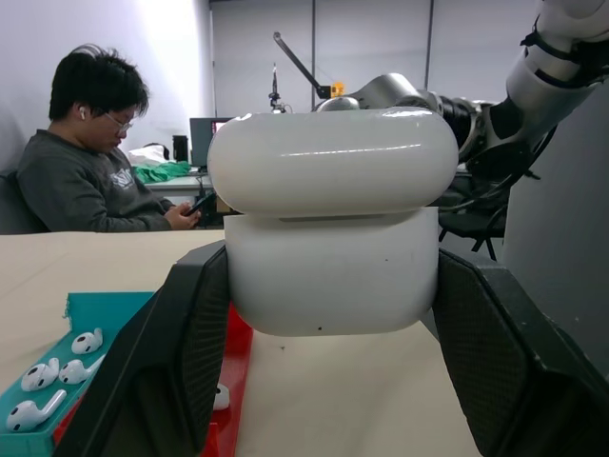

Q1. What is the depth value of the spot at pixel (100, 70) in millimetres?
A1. The spot at pixel (100, 70) appears at a camera distance of 888 millimeters.

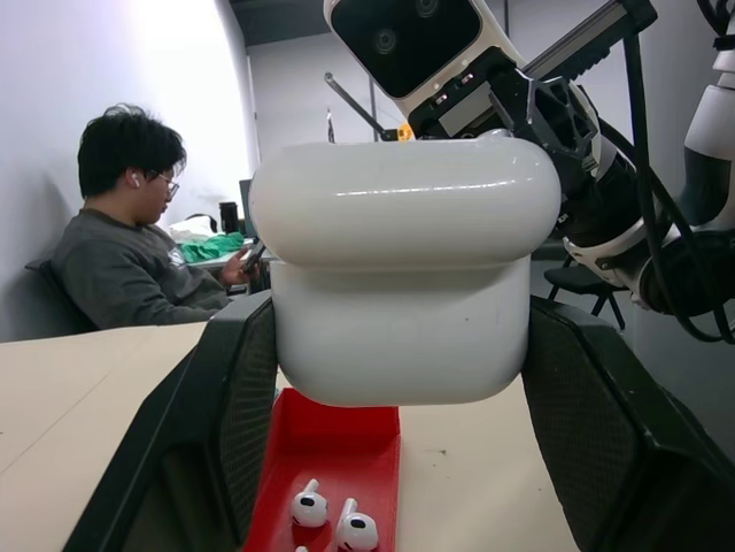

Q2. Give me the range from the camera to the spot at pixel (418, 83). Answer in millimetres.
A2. Measured from the camera, the spot at pixel (418, 83) is 163 millimeters away.

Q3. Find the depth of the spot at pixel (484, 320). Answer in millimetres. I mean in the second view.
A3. From the look of it, the spot at pixel (484, 320) is 82 millimeters from the camera.

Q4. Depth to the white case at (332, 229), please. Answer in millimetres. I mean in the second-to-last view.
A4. The white case at (332, 229) lies at roughly 85 millimeters from the camera.

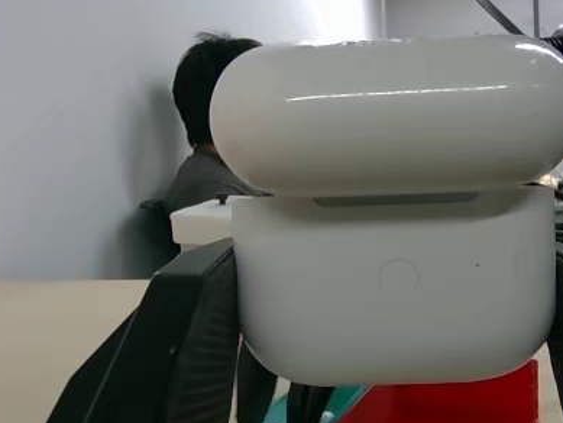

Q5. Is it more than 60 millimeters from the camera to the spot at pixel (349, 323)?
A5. Yes.

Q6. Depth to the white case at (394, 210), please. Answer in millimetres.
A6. From the viewpoint of this photo, the white case at (394, 210) is 82 millimeters away.

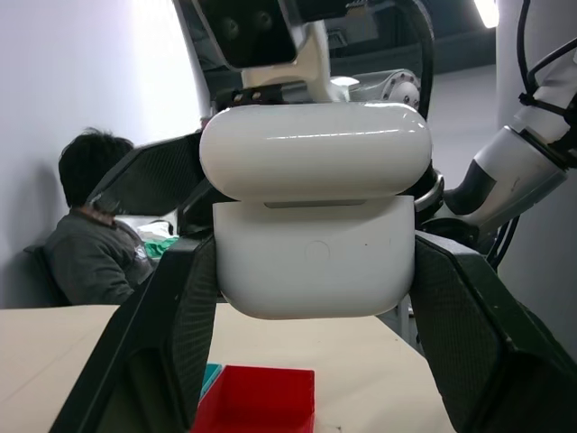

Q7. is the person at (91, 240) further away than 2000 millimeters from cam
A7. No.

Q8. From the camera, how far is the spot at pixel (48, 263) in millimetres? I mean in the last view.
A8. The z-distance from the camera to the spot at pixel (48, 263) is 852 millimeters.

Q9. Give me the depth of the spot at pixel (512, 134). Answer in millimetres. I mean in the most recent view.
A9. Along the camera's viewing axis, the spot at pixel (512, 134) is 293 millimeters out.

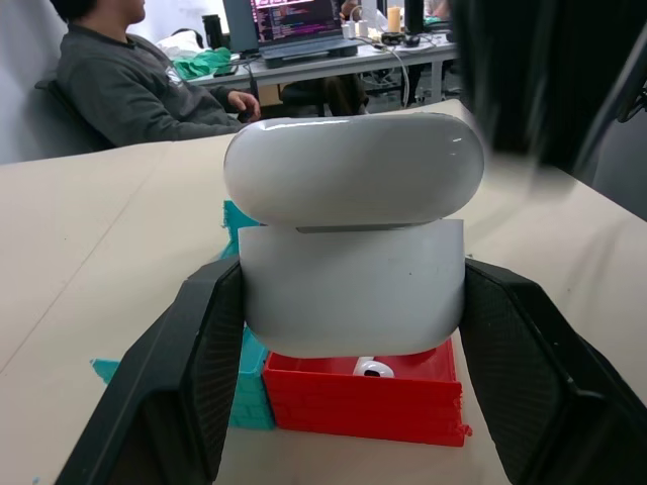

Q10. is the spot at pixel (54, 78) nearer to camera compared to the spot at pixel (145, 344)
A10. No.

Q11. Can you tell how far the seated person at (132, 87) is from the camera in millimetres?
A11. The camera depth at the seated person at (132, 87) is 807 millimeters.

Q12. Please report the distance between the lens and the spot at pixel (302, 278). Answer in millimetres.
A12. From the viewpoint of this photo, the spot at pixel (302, 278) is 86 millimeters away.

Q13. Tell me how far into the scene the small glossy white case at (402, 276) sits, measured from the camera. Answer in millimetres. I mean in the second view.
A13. The image puts the small glossy white case at (402, 276) at a depth of 83 millimeters.

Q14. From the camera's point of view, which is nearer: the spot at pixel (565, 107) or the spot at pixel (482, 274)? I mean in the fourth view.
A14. Of the spot at pixel (565, 107) and the spot at pixel (482, 274), the one in front from the camera's view is the spot at pixel (482, 274).

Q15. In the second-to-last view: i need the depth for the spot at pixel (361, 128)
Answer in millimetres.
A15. The range from the camera to the spot at pixel (361, 128) is 74 millimeters.

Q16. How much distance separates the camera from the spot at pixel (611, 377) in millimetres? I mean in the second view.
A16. Along the camera's viewing axis, the spot at pixel (611, 377) is 63 millimeters out.

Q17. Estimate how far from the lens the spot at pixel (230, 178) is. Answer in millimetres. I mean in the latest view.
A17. The camera depth at the spot at pixel (230, 178) is 80 millimeters.

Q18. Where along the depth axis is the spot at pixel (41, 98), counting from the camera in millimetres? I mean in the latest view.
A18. The spot at pixel (41, 98) sits 828 millimeters from the camera.

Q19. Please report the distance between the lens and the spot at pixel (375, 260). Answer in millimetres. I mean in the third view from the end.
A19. Relative to the camera, the spot at pixel (375, 260) sits at a depth of 82 millimeters.

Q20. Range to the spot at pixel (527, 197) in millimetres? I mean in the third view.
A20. The depth of the spot at pixel (527, 197) is 79 millimeters.

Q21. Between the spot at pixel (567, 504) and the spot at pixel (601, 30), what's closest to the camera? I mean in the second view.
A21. Comparing the spot at pixel (567, 504) with the spot at pixel (601, 30), the nearer to the camera is the spot at pixel (567, 504).

